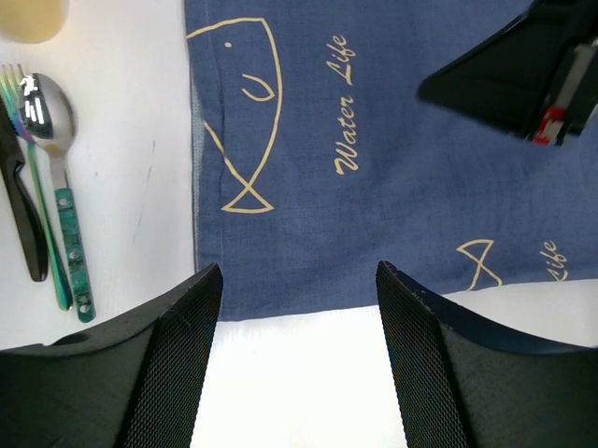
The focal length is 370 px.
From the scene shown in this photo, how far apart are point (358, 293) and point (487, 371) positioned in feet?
0.990

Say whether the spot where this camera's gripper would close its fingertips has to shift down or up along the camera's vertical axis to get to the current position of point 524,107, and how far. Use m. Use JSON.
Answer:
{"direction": "up", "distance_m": 0.087}

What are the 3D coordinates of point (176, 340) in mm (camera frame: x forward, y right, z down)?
(96, -33, 30)

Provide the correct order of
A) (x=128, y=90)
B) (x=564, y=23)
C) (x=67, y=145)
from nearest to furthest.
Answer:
(x=564, y=23) → (x=67, y=145) → (x=128, y=90)

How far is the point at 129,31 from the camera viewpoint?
350 mm

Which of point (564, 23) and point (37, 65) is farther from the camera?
point (37, 65)

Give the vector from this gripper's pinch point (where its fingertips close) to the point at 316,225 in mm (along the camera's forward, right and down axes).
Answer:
(214, 16, -19)

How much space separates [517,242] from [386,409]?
0.236m

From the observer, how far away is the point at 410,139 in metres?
0.404

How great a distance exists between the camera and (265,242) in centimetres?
35.1

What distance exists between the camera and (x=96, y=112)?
0.333 meters

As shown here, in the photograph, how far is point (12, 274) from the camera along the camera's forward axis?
30.0 centimetres

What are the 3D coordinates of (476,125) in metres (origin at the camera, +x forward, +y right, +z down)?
(0.427, 0.205, -0.120)

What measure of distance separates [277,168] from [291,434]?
0.826 feet

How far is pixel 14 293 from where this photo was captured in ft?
0.980

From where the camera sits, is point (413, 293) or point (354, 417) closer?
point (413, 293)

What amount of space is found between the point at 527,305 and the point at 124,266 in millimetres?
428

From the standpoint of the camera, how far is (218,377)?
32.7 centimetres

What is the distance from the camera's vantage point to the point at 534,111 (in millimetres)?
204

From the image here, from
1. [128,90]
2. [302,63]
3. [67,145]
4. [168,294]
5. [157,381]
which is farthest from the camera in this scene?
[302,63]

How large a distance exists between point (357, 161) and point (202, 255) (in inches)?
7.25

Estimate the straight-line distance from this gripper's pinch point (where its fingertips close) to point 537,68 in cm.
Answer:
17.5

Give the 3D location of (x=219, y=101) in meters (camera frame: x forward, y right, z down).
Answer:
(0.360, -0.082, -0.125)

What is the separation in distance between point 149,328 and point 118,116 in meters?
0.314

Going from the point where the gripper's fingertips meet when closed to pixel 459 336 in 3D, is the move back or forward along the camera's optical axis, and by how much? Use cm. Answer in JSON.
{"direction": "back", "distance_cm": 7.4}

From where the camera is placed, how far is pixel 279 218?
35.7 cm

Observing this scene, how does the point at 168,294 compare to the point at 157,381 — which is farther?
the point at 168,294
